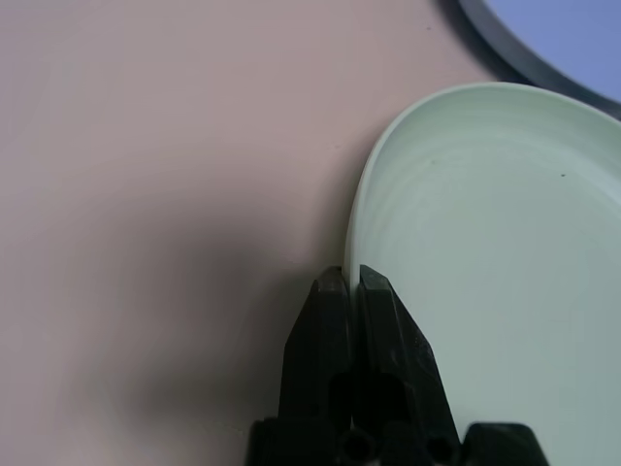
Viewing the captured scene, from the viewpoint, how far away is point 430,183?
0.488ft

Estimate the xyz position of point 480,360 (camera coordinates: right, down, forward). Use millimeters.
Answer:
(60, 45, 135)

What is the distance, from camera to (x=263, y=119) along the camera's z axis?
0.514ft

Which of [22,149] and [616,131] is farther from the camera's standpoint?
[616,131]

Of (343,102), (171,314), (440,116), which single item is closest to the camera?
(171,314)

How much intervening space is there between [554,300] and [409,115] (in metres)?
0.091

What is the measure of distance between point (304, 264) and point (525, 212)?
94 millimetres

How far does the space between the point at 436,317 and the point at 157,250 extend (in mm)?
101

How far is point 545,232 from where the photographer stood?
15.5cm

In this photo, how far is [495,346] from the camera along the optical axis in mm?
137

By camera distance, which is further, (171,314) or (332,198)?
(332,198)

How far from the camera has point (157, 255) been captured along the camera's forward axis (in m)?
0.131

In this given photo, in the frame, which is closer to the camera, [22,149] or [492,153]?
[22,149]

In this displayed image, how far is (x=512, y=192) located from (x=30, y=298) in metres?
0.180

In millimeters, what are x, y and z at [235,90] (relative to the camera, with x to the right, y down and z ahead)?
(-32, -61, 158)

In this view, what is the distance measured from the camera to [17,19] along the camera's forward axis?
0.489 feet

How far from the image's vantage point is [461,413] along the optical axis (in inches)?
5.01

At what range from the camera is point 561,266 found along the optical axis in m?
0.152

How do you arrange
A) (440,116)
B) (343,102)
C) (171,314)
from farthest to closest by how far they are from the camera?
(343,102)
(440,116)
(171,314)

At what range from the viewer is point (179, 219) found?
0.136 meters

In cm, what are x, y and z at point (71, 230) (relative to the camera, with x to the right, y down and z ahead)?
(-8.2, -0.2, 12.7)

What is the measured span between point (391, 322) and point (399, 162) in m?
0.074

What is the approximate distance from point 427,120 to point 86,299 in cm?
13.6
